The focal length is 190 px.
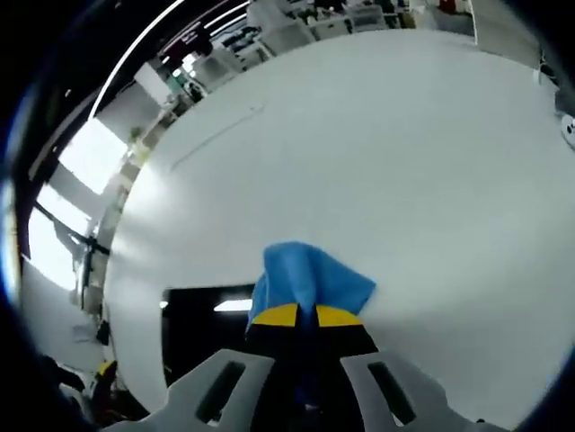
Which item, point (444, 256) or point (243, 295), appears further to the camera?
point (243, 295)

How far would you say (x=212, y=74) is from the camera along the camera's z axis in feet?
4.406

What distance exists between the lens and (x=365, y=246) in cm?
13.9

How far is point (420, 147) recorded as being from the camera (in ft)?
0.508

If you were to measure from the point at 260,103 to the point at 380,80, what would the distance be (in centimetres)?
25.1

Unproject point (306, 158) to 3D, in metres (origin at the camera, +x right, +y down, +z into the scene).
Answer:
(0.010, -0.070, 0.206)

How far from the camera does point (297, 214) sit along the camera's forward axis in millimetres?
176

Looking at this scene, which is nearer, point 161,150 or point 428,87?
point 428,87

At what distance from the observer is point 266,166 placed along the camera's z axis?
0.229 meters

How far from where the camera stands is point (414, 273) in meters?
0.114

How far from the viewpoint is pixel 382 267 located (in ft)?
0.413

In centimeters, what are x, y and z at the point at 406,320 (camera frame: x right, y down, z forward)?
(7.5, 6.9, 10.1)

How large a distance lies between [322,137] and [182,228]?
237 millimetres

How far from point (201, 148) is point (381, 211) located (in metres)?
0.388

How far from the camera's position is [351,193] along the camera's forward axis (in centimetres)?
16.4

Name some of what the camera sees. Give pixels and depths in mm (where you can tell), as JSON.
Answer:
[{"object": "blue cleaning cloth", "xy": [310, 279], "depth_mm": 117}, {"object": "mirror", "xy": [211, 328]}]

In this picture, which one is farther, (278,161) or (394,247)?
(278,161)

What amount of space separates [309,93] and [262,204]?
9.40 inches
